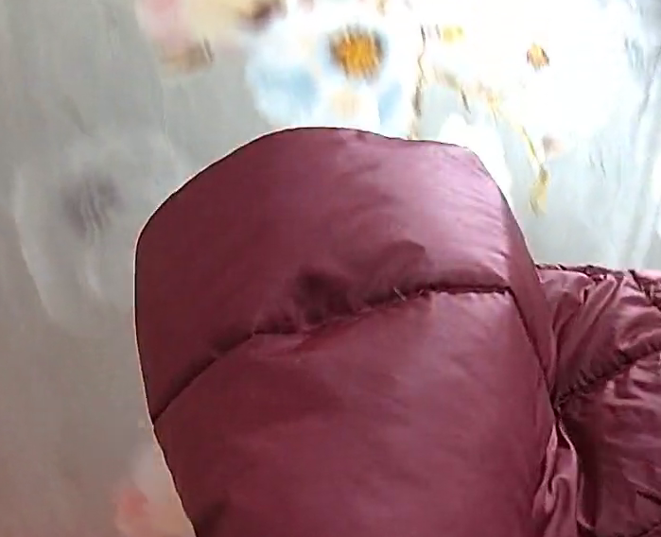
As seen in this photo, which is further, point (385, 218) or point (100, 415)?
point (100, 415)

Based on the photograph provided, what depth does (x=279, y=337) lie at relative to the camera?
0.326ft

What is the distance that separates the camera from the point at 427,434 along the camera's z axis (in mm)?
86

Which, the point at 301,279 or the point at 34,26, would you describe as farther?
the point at 34,26

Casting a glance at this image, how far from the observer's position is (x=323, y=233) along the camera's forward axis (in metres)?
0.11

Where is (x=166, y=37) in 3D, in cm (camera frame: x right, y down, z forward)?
(-17.5, -24.9, 56.7)

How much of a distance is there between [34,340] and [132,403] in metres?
0.13

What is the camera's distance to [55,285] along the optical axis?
558mm

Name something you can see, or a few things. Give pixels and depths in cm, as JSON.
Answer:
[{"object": "maroon puffer jacket", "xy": [358, 443], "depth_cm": 8.4}, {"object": "floral curtain", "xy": [37, 160], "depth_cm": 53.7}]

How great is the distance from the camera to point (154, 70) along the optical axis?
56.7cm

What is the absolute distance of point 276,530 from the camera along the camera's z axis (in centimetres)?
7.8

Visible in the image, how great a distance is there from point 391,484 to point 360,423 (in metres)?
0.01

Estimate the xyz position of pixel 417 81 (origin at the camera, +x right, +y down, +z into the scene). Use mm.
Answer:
(101, -233, 687)

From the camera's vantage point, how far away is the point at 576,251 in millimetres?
827

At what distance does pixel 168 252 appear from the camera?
0.391 feet

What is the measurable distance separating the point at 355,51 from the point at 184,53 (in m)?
0.19

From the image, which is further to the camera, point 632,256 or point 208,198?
point 632,256

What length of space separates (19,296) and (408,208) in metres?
0.55
